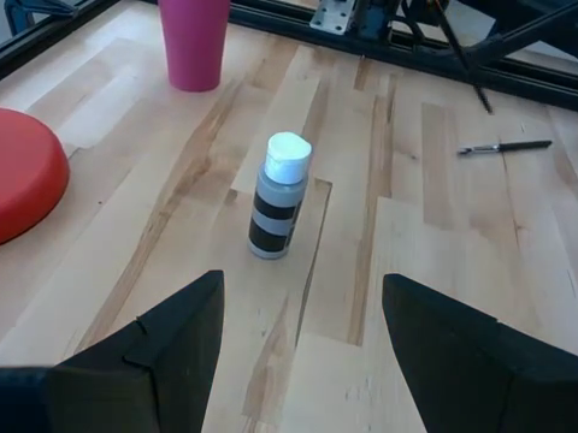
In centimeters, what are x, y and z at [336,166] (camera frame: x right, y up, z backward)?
(4.6, 4.9, -38.8)

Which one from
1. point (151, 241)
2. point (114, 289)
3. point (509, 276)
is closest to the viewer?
point (114, 289)

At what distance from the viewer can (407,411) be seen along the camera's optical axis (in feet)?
0.799

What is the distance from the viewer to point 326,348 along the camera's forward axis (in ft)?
0.859

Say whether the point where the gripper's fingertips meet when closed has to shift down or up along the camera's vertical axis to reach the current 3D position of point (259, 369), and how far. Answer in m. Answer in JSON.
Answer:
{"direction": "down", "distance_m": 0.077}

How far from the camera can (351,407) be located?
0.784 feet

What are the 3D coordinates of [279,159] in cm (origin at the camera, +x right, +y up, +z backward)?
(-0.6, 3.4, -23.4)

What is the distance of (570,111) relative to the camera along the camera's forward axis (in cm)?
55.0

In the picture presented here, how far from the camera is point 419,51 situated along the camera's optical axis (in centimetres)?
54.5

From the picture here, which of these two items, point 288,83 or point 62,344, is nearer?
point 62,344

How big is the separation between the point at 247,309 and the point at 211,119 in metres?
0.219

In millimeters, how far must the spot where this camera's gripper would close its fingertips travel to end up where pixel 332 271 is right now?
198

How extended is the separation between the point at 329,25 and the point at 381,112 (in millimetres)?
176

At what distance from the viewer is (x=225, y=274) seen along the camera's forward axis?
284 mm

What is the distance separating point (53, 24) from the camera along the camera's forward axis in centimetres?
44.9

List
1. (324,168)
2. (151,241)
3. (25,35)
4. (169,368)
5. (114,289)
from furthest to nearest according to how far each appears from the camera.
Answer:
(25,35)
(324,168)
(151,241)
(114,289)
(169,368)

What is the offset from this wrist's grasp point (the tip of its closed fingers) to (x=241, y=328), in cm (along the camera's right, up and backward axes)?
(-3.7, -5.5, -15.0)

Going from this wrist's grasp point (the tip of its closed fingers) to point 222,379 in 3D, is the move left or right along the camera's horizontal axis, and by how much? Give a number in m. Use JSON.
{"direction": "left", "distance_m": 0.046}

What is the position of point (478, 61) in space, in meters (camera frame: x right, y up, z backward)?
(0.255, 0.208, -0.537)

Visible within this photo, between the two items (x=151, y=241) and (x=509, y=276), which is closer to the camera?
(x=151, y=241)

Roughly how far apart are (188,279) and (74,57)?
33.2cm

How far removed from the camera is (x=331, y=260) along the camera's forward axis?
311 millimetres

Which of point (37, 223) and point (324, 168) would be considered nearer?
point (37, 223)

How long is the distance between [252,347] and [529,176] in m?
0.360

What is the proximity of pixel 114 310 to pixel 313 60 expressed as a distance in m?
0.413

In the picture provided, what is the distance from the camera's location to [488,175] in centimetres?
42.2

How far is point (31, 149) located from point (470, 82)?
538mm
